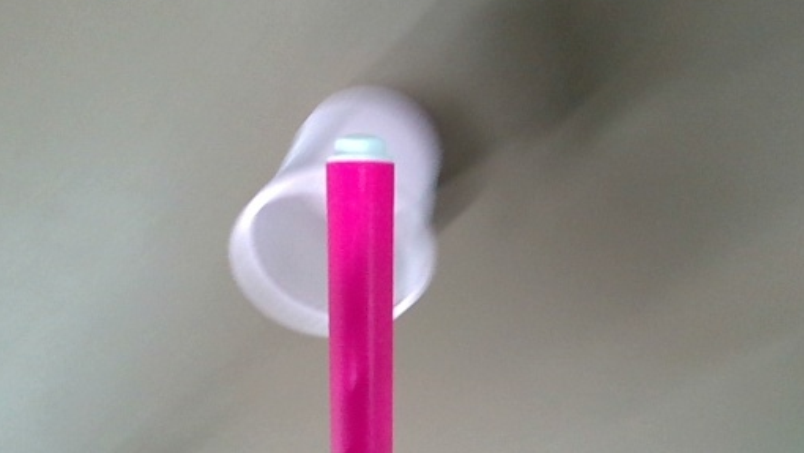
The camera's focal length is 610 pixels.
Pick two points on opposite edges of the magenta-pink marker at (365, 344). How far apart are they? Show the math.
Actual size ~ 1.3 cm
Opposite edges: (330, 344), (391, 344)
Size in the image = 391 - 330 = 61 px
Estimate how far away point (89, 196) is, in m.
0.386
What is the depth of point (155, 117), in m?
0.346
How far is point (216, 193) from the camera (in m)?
0.375
